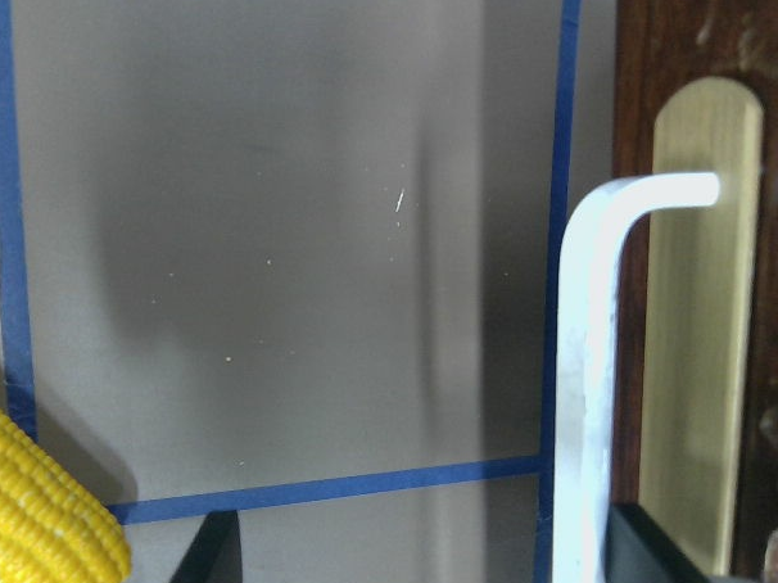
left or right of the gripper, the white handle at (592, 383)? Right
